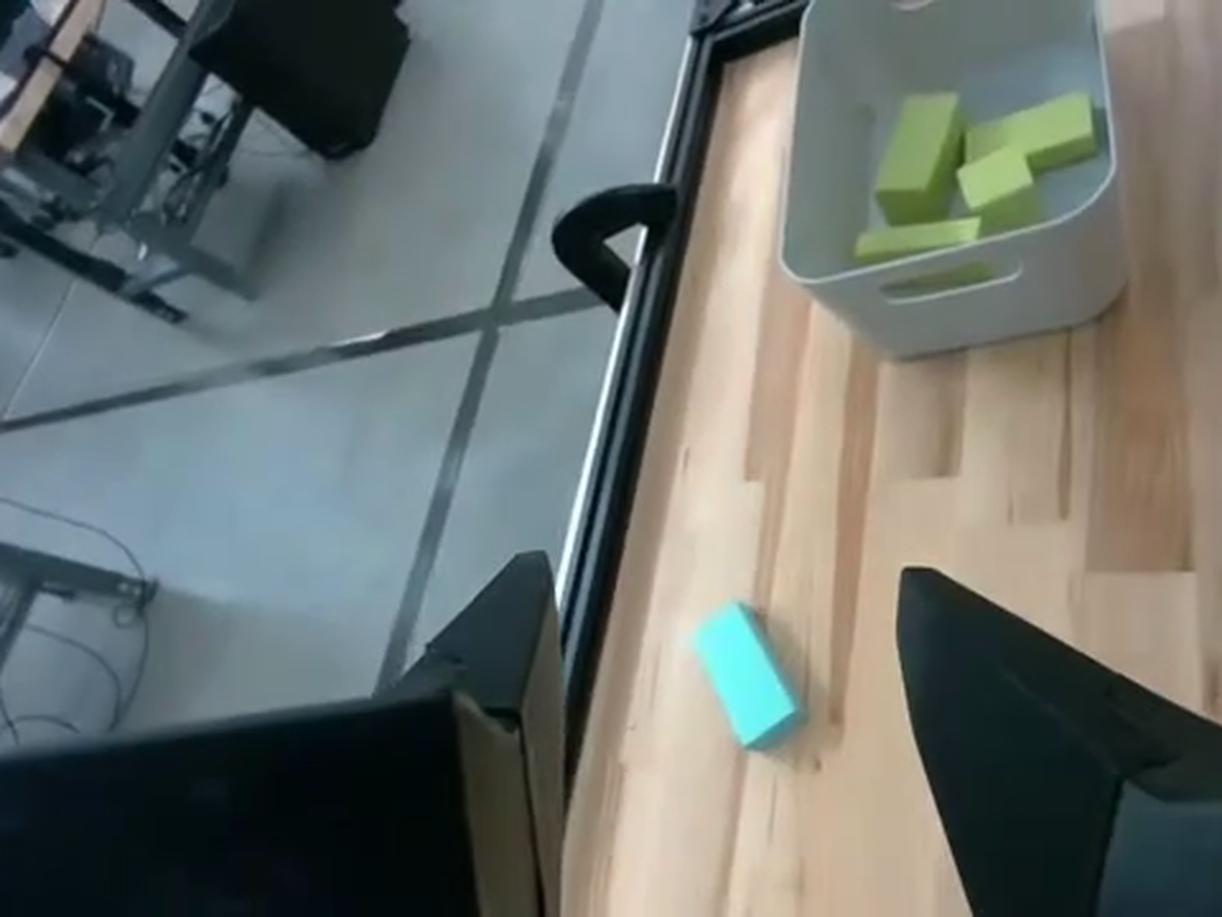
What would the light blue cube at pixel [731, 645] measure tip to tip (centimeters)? Probably 6.3 centimeters.
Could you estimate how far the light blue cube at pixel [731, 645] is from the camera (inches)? Maybe 14.7 inches.
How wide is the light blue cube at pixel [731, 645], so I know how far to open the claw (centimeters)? It's about 3.0 centimeters across.
